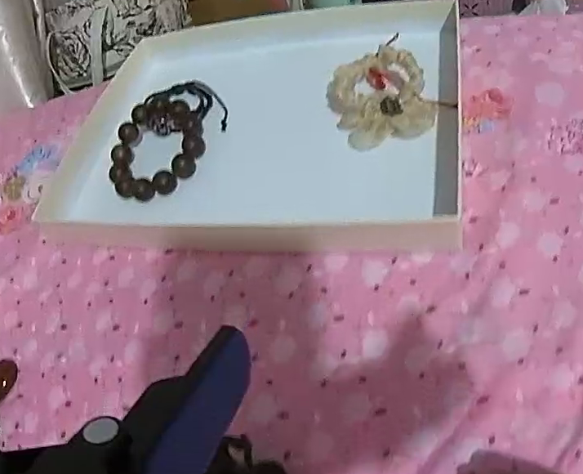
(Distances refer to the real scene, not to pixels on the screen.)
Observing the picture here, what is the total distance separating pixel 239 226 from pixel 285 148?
0.097 meters

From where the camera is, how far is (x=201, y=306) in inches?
12.54

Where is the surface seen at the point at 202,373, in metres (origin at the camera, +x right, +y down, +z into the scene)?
(-0.019, 0.028, 0.101)

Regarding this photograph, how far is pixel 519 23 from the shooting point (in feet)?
1.274

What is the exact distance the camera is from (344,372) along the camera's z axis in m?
0.263

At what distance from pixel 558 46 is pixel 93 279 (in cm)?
41.5

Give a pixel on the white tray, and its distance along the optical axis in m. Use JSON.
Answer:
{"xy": [264, 234], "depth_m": 0.306}

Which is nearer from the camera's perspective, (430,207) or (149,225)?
(430,207)

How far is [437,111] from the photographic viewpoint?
353 millimetres

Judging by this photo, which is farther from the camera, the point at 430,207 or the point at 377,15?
the point at 377,15

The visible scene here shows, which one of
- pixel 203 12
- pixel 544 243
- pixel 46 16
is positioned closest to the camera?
pixel 544 243

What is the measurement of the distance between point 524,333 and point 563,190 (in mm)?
100

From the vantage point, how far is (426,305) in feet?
0.889

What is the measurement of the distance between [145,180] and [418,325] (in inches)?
9.23

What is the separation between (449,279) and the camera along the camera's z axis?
0.275 metres

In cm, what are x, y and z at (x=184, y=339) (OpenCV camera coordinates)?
(-6.9, 6.3, 30.7)

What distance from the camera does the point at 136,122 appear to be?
0.415 meters

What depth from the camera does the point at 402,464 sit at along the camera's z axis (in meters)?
0.224
